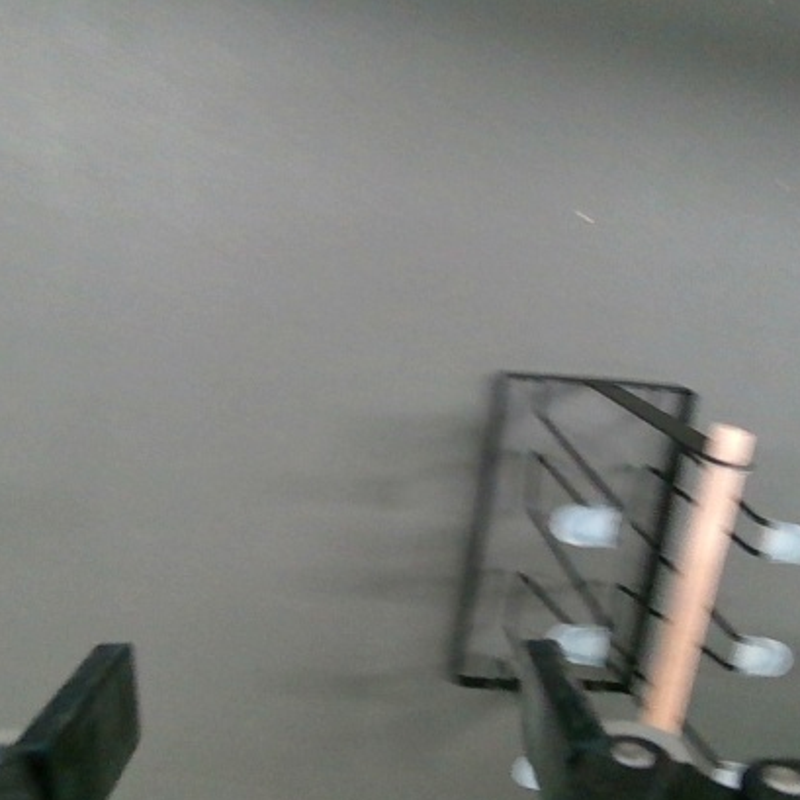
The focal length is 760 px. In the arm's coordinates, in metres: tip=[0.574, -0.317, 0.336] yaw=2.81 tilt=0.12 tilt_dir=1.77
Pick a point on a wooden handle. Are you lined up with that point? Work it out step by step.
Wooden handle: pixel (730, 444)
Where the gripper would land: (330, 409)
Gap right in the picture: about 0.179 m
Gap up in the picture: about 0.011 m (measured parallel to the ground, though from here the point appears below the landing spot)
Picture right, in the arm's axes = (cos(yaw), sin(yaw)) = (cos(2.81), sin(2.81)) = (-0.946, 0.326)
Picture up, in the arm's axes = (-sin(yaw), cos(yaw)) = (-0.326, -0.946)
Move = gap right * picture right + gap up * picture up = 0.179 * (-0.946, 0.326) + 0.011 * (-0.326, -0.946) = (-0.173, 0.048) m
Target = tip + move = (0.574, -0.317) + (-0.173, 0.048) = (0.401, -0.269) m
Length of the move = sqrt((-0.173)^2 + 0.048^2) = 0.180 m
Lined up (within 0.02 m)? 0.180 >= 0.02, so no
